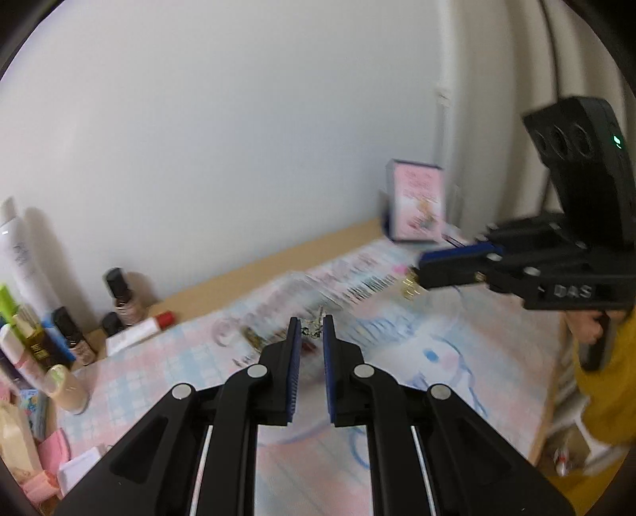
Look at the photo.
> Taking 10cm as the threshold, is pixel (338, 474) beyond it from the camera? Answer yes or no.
yes
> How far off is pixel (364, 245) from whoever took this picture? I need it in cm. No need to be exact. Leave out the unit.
45
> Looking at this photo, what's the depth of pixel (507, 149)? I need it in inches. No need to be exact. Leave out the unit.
18
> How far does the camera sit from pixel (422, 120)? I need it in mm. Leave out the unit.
554
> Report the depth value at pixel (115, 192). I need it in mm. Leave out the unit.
229
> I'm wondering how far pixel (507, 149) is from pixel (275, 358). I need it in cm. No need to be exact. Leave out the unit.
75
